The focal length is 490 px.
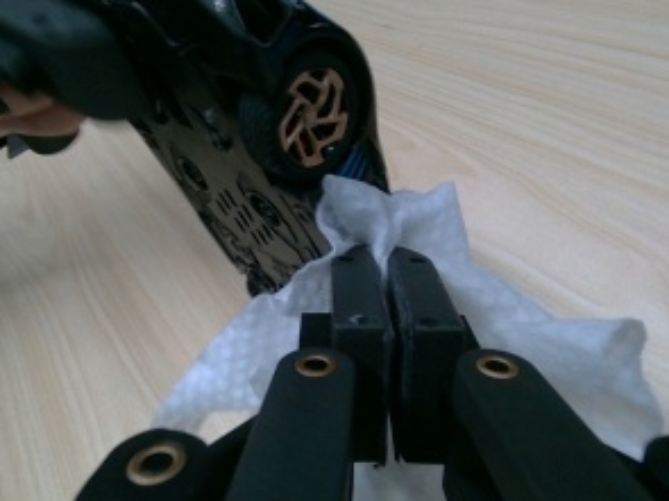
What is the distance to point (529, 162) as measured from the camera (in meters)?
0.226

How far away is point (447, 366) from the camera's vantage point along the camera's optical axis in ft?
0.243

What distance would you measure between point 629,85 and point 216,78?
21.1cm

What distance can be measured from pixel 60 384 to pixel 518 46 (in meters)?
0.303

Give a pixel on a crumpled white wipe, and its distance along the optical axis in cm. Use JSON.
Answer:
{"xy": [549, 352], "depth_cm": 9.4}

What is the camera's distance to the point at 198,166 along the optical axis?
0.161 m

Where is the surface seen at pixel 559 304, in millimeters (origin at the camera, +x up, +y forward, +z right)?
(-20, 178, 81)

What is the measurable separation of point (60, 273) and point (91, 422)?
0.370 feet

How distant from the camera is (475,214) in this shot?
8.53 inches

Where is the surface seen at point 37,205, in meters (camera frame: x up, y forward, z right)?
(0.032, 0.347, -0.212)

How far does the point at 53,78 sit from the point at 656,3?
31.0 centimetres

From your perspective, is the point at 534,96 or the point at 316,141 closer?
the point at 316,141

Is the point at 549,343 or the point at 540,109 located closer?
the point at 549,343

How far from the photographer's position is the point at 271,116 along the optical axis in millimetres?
107

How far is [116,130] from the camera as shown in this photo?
384 mm

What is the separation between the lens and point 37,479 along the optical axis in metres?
0.199

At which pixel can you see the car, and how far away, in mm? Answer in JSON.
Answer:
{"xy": [302, 103], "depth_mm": 103}

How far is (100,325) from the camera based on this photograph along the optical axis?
0.246 m

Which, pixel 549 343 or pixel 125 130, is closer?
pixel 549 343
